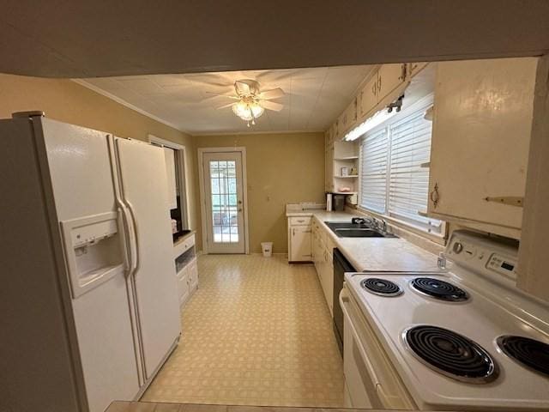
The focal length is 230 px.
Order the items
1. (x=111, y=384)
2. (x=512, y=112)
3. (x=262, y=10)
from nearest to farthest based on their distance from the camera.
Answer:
(x=262, y=10) → (x=512, y=112) → (x=111, y=384)

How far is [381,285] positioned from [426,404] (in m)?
0.63

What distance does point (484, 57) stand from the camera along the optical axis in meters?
0.52

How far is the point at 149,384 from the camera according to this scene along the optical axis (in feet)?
5.45

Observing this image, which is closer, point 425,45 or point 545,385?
point 425,45

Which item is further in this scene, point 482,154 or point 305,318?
point 305,318

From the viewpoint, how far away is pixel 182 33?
0.46 metres

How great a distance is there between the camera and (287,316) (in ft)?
8.13

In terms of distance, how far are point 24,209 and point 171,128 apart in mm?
3029

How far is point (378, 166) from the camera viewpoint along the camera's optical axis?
2.86 m

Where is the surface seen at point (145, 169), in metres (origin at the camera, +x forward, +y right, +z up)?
(1.67, -0.95, 0.27)

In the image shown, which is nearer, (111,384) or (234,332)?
(111,384)

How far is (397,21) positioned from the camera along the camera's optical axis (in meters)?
0.43

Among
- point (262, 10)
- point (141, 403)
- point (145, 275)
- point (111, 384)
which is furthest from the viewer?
point (145, 275)

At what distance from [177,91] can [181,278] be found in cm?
204

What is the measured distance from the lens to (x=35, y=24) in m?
0.42

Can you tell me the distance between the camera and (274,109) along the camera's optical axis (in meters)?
2.60

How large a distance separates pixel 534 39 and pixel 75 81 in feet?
9.20

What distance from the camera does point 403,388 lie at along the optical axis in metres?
0.66

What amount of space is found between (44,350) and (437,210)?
2.10 m

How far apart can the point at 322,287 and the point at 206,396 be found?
1.83 m

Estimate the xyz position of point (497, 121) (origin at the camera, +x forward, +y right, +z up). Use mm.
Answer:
(833, 819, 310)

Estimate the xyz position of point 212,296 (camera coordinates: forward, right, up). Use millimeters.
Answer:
(2961, -811, -1180)
